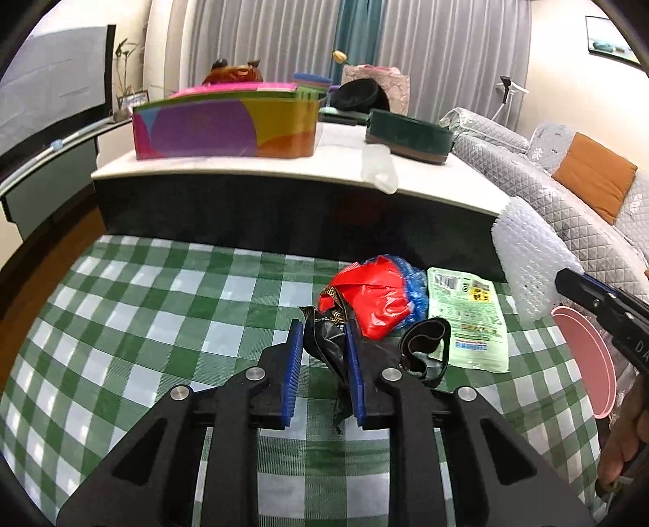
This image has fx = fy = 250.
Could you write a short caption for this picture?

A black gripper reaches over a checked cloth toward a few crumpled packages in a living room.

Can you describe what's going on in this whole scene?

A two-jawed black gripper is held over a green and white checked cloth with a few plastic packages on it. Behind it is a white-topped table with colourful boxes and other items, and a grey sofa stands on the right. Curtains hang along the back of the room.

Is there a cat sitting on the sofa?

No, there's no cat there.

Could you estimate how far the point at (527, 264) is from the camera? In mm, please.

Around 139 millimetres.

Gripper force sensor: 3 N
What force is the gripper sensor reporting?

3 N

